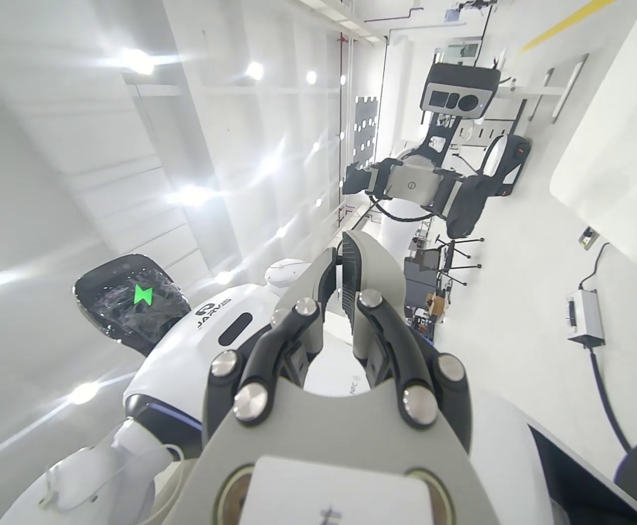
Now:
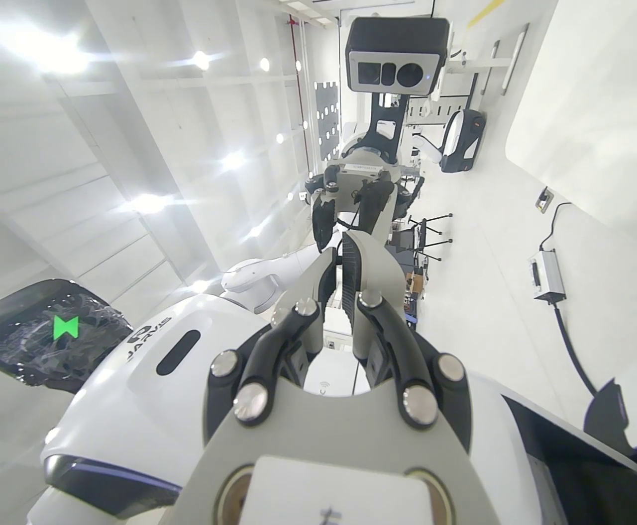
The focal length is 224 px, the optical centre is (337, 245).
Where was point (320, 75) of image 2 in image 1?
[362, 89]
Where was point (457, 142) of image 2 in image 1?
[497, 166]
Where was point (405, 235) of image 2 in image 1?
[430, 254]
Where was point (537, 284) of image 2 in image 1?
[573, 324]
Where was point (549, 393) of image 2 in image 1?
[574, 442]
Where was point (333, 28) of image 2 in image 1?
[380, 46]
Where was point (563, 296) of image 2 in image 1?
[602, 341]
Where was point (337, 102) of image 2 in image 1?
[376, 116]
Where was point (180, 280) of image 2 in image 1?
[208, 268]
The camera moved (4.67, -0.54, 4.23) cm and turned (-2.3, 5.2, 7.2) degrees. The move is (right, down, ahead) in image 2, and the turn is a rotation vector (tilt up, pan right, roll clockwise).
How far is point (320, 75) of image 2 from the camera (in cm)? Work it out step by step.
In image 1: (362, 89)
Lens distortion: small
Without the rotation = (362, 89) rotated by (2.3, -5.2, -7.2) degrees = (321, 75)
Disparity in x = 321 − 320 = 1 px, too small to triangulate
Estimated depth ≈ 633.0 cm
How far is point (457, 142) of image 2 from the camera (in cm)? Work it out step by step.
In image 1: (497, 166)
Lens distortion: small
Without the rotation = (497, 166) rotated by (2.3, -5.2, -7.2) degrees = (459, 143)
Disparity in x = 459 − 457 = 2 px, too small to triangulate
Estimated depth ≈ 247.0 cm
